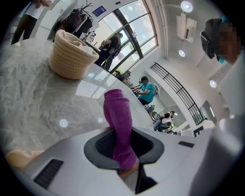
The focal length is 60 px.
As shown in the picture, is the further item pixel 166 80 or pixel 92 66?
pixel 166 80

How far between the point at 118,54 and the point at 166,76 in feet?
13.20

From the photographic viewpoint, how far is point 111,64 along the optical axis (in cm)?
334.7

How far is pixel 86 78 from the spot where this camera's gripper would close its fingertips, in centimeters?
21.3

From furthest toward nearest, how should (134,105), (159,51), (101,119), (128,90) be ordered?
(159,51)
(128,90)
(134,105)
(101,119)

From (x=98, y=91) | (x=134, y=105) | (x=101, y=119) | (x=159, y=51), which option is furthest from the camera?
(x=159, y=51)

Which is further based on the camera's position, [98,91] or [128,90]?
[128,90]

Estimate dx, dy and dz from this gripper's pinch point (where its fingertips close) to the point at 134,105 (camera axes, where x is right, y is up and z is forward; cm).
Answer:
(10.2, -1.4, 40.2)

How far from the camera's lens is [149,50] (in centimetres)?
354.8

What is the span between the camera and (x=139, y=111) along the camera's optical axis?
0.53 metres

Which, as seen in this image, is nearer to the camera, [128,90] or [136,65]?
[128,90]

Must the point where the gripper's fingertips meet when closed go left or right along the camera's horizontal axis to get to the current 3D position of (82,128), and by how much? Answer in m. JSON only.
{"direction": "left", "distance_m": 0.081}

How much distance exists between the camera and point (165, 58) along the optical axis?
405.6cm

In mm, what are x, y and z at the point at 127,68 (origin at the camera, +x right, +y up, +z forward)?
(379, 2257, 4194)

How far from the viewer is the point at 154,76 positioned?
431.4 centimetres

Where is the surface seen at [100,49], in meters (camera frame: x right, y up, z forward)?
(-1.056, 2.449, 2.275)

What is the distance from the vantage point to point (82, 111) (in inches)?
4.35

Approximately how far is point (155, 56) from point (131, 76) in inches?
113.47

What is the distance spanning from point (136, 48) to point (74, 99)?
4.47 m

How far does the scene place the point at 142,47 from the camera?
3.16m

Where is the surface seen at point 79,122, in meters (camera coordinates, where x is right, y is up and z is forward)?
(-0.081, -0.046, 0.091)

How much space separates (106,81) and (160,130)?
4.23m

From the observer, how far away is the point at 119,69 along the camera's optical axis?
390.5 centimetres

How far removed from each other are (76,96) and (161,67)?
6.06 m

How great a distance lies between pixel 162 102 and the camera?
220.80 inches

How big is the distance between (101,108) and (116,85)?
0.33 meters

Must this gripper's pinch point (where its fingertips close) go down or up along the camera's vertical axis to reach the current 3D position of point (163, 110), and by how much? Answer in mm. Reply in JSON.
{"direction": "down", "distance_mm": 1319}
